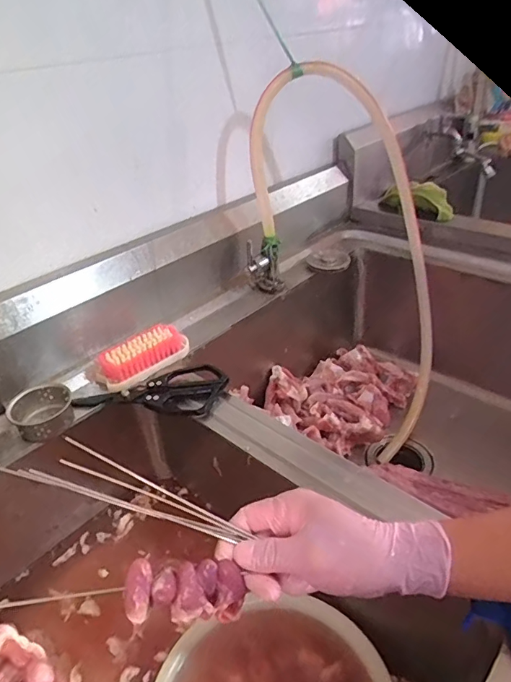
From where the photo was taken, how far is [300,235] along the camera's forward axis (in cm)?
118.1

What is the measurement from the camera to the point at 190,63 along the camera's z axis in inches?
28.13

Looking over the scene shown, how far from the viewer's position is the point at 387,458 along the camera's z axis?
888 mm

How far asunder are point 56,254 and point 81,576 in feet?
1.437

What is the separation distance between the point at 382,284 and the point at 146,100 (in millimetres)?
577

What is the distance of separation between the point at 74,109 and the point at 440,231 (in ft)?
2.350

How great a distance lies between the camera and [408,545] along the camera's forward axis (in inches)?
14.12

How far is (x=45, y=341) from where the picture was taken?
0.650m

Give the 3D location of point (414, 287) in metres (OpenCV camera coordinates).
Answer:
(0.321, -0.107, 0.954)

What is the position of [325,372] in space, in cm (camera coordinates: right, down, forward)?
(14.8, 6.6, 99.8)

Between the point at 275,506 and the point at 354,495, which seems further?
the point at 354,495

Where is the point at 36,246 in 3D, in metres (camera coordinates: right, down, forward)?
(-0.298, -0.128, 0.644)

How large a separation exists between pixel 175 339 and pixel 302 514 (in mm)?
394

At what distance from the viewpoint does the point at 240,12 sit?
0.704m

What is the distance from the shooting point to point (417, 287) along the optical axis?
0.952 m

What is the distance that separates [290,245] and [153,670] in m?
0.950

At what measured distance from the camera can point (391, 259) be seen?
95.0 cm

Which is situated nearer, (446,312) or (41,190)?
(41,190)

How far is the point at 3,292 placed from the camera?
0.624 metres

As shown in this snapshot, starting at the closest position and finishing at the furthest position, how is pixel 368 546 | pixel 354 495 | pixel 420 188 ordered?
pixel 368 546 < pixel 354 495 < pixel 420 188

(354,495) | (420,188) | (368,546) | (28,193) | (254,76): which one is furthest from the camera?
(420,188)

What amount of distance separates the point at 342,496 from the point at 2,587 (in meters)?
0.473

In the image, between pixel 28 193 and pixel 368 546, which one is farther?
pixel 28 193
